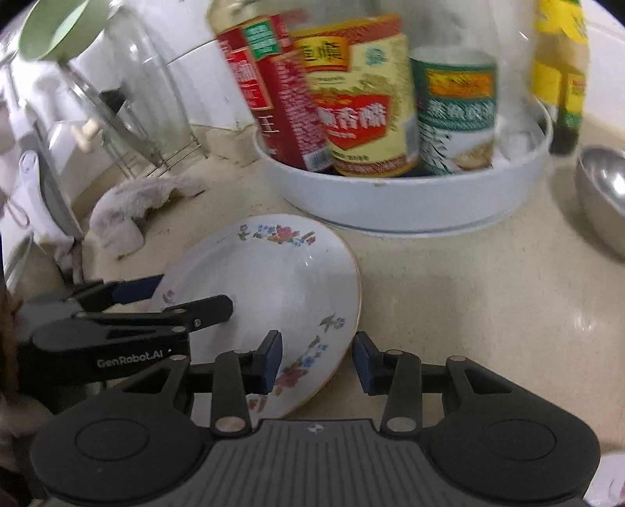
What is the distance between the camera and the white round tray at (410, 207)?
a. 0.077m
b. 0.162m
b. 0.162m
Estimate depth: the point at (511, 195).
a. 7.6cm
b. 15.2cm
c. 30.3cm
b. 15.2cm
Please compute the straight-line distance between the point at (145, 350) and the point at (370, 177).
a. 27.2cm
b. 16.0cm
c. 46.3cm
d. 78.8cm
b. 16.0cm
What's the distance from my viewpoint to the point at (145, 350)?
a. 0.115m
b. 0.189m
a. 0.115m
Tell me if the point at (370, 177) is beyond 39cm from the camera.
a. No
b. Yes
a. No
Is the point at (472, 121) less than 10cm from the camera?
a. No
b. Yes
a. No
